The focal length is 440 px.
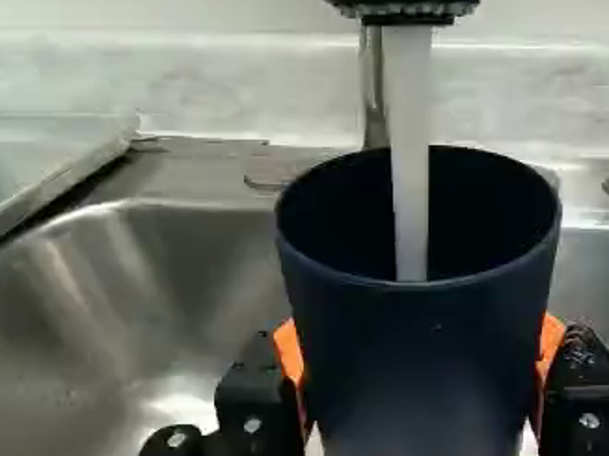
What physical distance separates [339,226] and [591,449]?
0.10 metres

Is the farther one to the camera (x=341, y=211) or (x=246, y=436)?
(x=341, y=211)

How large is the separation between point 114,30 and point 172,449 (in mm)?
463

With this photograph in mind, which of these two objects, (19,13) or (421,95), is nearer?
(421,95)

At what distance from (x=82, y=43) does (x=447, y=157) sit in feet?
1.48

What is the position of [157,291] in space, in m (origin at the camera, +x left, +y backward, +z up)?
(0.122, -0.430, -0.056)

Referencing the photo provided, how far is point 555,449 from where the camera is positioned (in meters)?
0.11

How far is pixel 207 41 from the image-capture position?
1.481 ft

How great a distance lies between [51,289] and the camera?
385mm

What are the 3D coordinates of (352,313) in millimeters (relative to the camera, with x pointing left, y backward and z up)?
(-10, -95, -18)

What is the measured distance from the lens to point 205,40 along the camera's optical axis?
0.45 metres

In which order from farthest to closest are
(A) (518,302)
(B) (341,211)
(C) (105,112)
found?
(C) (105,112) > (B) (341,211) > (A) (518,302)

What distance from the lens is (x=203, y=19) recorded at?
0.46 meters

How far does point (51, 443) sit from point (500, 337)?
404 millimetres

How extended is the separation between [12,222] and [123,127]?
14.2 centimetres

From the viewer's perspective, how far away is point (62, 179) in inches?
15.69

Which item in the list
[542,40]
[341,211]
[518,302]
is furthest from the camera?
[542,40]

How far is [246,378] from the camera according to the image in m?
0.13

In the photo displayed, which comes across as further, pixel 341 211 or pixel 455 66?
pixel 455 66

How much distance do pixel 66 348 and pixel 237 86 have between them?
26.4cm

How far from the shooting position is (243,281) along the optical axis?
403 millimetres

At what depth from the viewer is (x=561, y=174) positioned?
332 millimetres

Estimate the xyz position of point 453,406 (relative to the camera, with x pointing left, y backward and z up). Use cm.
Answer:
(-3.5, -10.0, -4.2)
